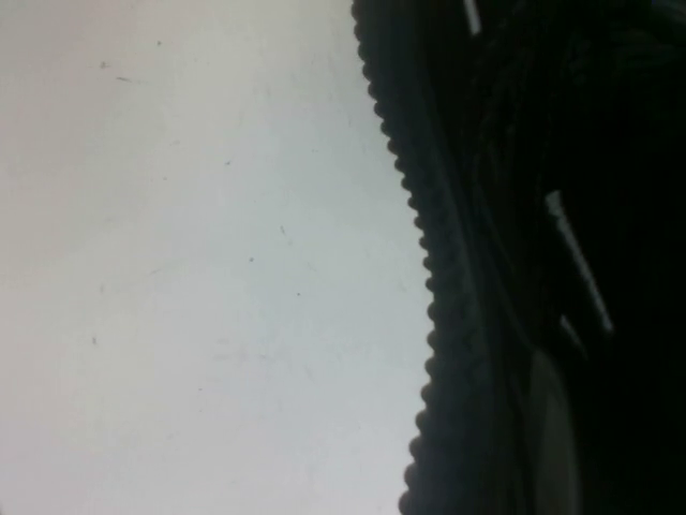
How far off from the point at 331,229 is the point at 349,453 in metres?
0.138

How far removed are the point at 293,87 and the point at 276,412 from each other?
0.194 m

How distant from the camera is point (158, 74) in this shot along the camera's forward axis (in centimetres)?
36.0

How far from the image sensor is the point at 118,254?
35.5cm

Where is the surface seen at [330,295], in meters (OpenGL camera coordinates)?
(-0.002, -0.019, -0.393)

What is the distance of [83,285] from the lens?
350 millimetres

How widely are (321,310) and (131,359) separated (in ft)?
0.368

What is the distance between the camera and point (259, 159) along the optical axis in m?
0.379

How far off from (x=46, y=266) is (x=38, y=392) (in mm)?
66

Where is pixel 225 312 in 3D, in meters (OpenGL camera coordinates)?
(-0.063, -0.028, -0.373)

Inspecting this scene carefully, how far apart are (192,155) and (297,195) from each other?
0.214ft

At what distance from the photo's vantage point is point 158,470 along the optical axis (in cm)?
36.1

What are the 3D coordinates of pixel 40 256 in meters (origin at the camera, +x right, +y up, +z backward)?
(-0.155, 0.004, -0.343)

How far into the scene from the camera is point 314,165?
0.390m

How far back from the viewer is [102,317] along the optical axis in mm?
353

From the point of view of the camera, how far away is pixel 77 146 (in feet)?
1.142

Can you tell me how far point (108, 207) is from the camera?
13.91 inches

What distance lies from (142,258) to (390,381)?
16.8cm
